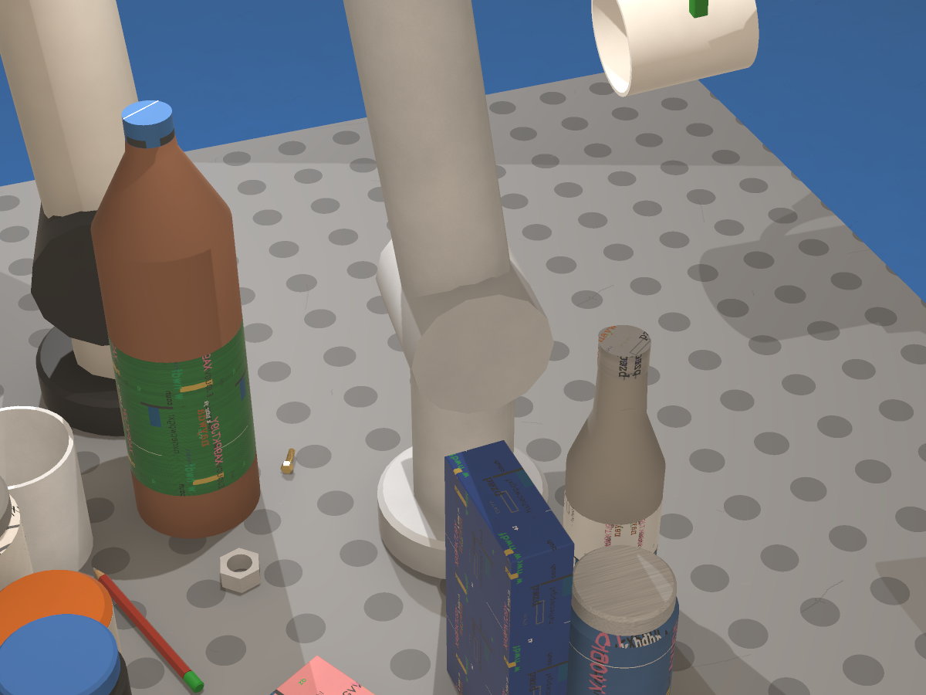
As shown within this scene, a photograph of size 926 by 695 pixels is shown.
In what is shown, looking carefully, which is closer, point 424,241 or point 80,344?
point 424,241

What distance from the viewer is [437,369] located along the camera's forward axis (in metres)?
1.004

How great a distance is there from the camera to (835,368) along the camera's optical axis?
1295mm

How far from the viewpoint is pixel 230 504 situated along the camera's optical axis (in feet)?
3.744

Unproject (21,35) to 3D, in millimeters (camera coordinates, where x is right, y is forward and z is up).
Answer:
(-283, 1060, 199)

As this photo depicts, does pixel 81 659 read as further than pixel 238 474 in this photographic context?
No

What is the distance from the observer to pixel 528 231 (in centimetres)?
144.9

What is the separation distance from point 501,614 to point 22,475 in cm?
40.8

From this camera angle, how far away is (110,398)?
1.213 meters

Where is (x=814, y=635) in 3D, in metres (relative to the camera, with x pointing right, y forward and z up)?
(0.228, 1.074, -0.187)

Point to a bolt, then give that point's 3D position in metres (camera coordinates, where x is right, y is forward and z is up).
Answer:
[288,462], at (-0.127, 1.198, -0.083)

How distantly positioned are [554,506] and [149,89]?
7.664ft

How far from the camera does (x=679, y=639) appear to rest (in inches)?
42.20

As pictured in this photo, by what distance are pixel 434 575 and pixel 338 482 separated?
0.399 feet

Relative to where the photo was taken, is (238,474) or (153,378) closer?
(153,378)

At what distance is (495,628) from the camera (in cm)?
93.0

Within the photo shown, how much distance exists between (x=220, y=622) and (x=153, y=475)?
0.111 m

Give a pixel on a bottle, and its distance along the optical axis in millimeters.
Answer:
(176, 333), 1039 millimeters

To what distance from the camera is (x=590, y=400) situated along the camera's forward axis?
4.149 feet
